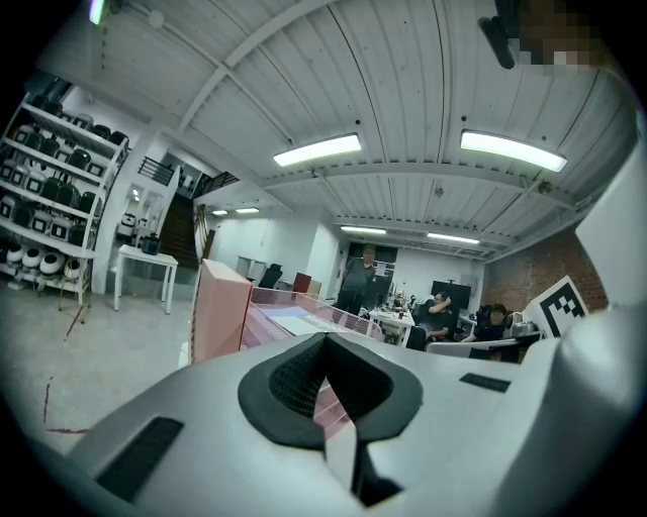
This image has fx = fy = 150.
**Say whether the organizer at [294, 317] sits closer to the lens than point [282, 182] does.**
yep

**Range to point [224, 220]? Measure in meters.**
I'd estimate 5.269 meters.

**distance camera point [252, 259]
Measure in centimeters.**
That's 433.4 centimeters.

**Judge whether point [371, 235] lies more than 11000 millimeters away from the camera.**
nope

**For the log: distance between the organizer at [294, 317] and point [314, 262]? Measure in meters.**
They're about 3.534 meters apart.

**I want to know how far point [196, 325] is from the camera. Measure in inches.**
Roughly 9.2 inches from the viewpoint.

